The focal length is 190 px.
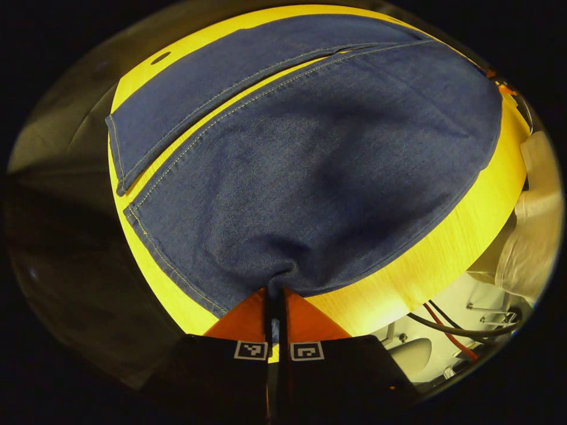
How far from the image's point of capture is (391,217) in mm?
115

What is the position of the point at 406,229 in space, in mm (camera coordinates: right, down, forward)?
(86, 13, 111)

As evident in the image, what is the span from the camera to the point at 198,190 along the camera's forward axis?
14.0cm

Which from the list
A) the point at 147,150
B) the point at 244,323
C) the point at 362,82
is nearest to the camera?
the point at 244,323

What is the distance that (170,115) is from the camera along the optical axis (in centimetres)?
15.1

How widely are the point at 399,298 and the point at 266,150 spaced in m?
0.166

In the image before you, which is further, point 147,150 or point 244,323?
point 147,150

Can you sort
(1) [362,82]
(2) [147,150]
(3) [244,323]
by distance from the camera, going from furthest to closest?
(2) [147,150]
(1) [362,82]
(3) [244,323]

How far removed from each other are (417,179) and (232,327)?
0.526ft

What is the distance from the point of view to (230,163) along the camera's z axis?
0.134 metres

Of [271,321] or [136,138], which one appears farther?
[136,138]

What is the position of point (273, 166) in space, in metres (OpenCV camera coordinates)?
(-0.007, -0.037, 0.129)

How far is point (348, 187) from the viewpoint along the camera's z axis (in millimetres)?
122

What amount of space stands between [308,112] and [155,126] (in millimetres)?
164

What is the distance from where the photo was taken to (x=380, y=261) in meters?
0.115

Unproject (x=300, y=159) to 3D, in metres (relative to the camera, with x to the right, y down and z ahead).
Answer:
(0.012, -0.043, 0.127)

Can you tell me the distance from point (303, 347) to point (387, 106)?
0.189 metres

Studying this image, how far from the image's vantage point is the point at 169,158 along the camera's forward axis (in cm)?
14.3

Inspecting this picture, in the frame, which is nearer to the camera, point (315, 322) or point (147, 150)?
point (315, 322)

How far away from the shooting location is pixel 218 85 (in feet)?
0.469

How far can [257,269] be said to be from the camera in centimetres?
13.1

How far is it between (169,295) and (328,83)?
27.0 centimetres

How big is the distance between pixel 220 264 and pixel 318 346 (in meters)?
0.103
